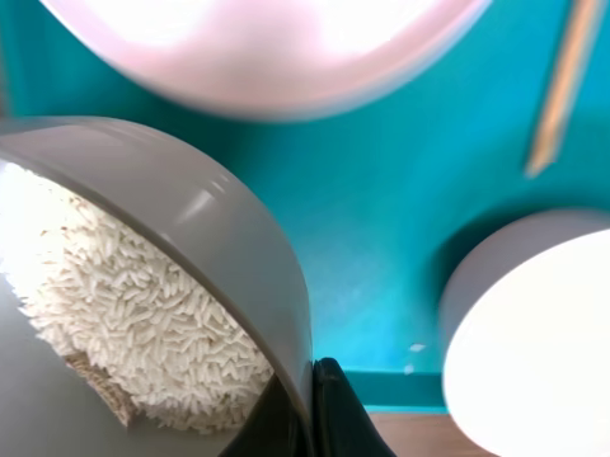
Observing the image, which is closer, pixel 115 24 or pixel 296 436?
pixel 296 436

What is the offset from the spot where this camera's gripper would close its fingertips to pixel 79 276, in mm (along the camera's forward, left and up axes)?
(21, 63, 21)

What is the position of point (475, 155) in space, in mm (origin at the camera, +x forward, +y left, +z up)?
(172, -72, 31)

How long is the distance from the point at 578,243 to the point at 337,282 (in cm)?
10.0

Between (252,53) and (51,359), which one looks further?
(252,53)

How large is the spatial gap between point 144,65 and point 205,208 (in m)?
0.090

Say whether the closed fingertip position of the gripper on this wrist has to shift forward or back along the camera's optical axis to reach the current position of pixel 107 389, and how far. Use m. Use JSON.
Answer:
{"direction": "forward", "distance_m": 0.032}

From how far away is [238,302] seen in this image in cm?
6.8

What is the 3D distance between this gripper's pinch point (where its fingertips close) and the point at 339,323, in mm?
115

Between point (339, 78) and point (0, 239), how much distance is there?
117mm

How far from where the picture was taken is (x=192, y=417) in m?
0.124

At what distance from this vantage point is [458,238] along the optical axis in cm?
18.7

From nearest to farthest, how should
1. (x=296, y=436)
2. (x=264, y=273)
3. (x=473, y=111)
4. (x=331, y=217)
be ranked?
(x=296, y=436) → (x=264, y=273) → (x=473, y=111) → (x=331, y=217)

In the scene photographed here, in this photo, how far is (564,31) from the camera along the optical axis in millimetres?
151

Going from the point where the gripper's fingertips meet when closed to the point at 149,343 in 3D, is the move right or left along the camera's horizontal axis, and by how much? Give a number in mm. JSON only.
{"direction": "left", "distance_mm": 45}

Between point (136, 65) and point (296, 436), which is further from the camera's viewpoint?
point (136, 65)

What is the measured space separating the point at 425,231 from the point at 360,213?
3.1 cm

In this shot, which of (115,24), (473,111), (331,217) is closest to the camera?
(115,24)

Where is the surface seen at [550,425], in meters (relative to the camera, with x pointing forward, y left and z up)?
(0.176, -0.107, -0.086)

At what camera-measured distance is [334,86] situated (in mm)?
147

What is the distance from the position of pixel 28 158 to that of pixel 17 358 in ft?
0.282

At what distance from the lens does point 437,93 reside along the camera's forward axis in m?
0.162

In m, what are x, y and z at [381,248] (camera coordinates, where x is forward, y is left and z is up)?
(0.190, -0.036, -0.009)

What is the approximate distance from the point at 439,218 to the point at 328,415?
13.6cm

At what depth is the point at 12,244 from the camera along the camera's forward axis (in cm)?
11.5

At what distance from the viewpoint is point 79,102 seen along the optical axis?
167 millimetres

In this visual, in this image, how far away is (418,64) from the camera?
0.520 feet
